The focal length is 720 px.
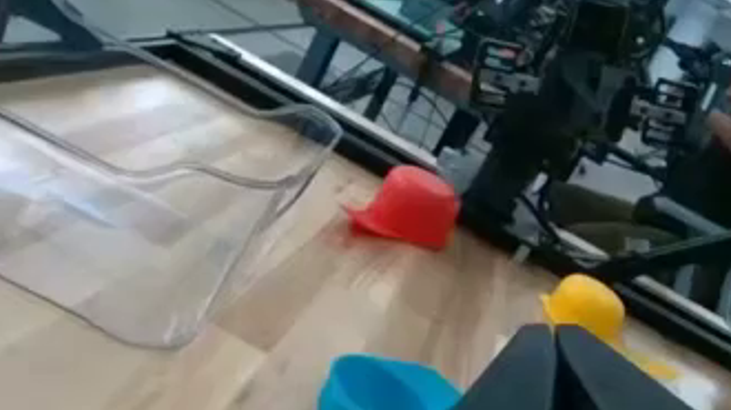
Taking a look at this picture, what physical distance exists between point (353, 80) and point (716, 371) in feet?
5.66

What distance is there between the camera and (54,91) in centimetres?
59.7

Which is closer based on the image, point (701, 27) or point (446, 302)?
point (446, 302)

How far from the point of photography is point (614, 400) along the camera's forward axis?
7.5 cm

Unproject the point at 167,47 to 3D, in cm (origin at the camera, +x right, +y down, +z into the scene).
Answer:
(-19.6, -15.9, 78.3)

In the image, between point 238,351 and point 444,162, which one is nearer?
point 238,351

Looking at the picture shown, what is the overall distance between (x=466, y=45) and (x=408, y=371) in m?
1.53

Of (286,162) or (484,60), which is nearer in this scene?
(484,60)

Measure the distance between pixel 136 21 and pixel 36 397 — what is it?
348.0 cm

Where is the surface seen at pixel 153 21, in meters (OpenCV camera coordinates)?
(-0.980, -0.872, 3.683)

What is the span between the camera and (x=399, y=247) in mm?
627

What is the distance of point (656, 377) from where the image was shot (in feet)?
2.04

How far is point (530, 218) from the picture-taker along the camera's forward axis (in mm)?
773

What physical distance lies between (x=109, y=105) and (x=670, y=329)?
0.58 metres

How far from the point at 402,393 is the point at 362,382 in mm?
24

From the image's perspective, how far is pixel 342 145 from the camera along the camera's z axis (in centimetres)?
77.9

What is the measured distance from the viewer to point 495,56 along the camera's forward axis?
58.4 cm

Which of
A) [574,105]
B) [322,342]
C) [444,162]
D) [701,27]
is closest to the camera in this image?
[322,342]

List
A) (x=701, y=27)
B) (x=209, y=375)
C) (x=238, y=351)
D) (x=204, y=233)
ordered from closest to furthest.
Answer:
(x=209, y=375) < (x=238, y=351) < (x=204, y=233) < (x=701, y=27)

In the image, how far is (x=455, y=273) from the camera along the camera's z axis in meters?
0.63

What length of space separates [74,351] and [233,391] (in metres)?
0.07

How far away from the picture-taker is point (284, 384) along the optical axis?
396 millimetres

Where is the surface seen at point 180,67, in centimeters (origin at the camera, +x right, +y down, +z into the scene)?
(-18.2, -13.9, 78.0)
